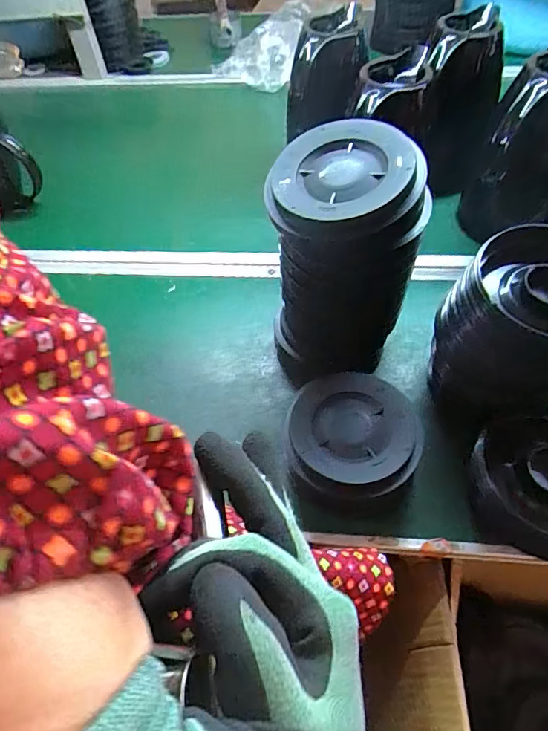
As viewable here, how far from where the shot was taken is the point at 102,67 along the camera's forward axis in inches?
37.41

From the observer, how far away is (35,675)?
117mm

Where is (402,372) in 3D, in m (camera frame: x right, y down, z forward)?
(0.142, 0.008, 0.522)

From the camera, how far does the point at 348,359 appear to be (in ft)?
1.651

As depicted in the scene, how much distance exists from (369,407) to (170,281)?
330 mm

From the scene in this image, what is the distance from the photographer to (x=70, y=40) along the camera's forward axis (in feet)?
2.938

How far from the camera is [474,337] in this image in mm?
444

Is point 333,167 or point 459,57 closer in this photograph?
point 333,167

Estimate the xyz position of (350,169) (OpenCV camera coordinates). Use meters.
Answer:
(0.059, -0.151, 0.362)

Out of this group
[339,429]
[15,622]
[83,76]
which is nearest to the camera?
[15,622]

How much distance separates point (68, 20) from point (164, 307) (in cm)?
65.9

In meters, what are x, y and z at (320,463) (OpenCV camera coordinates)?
(0.039, 0.083, 0.396)

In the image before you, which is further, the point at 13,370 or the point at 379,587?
the point at 379,587

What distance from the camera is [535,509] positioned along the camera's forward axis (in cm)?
39.1

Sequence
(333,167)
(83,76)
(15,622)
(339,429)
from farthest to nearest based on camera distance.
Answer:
(83,76) > (339,429) > (333,167) > (15,622)

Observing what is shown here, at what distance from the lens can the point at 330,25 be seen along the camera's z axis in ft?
2.042

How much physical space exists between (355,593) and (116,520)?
232 mm

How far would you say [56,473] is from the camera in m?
0.138

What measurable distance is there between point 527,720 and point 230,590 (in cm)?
54.4

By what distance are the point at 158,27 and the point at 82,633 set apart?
1.300m

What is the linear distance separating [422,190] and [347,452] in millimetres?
217

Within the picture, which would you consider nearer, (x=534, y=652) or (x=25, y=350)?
(x=25, y=350)

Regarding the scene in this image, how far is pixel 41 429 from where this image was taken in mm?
133
